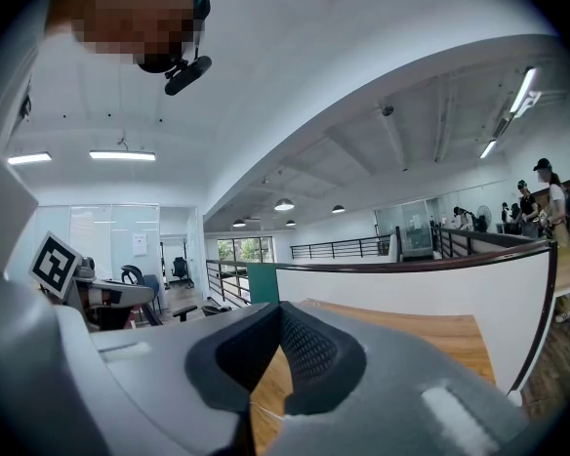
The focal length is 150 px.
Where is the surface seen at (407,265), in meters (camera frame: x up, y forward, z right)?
(-0.184, 0.610, 0.615)

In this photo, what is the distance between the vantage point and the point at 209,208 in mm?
3043

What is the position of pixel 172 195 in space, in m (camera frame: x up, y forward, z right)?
(0.750, 2.850, -2.583)

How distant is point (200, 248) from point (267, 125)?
3.038 meters

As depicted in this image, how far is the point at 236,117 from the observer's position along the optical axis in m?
2.080

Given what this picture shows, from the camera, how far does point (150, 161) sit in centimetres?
247.3

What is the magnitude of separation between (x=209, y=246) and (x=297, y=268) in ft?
16.142

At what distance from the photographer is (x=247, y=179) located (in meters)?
1.944

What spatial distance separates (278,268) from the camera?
1275 mm

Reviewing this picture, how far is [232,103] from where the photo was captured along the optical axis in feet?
6.802

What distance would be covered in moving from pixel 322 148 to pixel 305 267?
3609mm

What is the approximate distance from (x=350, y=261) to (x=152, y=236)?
21.378 feet

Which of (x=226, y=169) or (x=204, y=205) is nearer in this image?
(x=226, y=169)

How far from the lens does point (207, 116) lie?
2.215 meters

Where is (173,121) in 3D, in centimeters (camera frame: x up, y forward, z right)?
(204.5, 202.8, -211.0)

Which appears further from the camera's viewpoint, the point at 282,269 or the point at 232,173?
the point at 232,173

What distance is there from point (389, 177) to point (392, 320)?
19.160 feet

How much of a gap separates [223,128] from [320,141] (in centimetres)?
225.1

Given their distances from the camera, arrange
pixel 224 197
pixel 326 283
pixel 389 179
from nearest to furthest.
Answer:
pixel 326 283, pixel 224 197, pixel 389 179

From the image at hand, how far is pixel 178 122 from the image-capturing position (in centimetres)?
209.3

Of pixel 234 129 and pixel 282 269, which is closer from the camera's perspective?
pixel 282 269

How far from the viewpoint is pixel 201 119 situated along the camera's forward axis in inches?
87.95

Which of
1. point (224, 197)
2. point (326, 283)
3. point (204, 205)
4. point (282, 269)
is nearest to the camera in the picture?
point (326, 283)
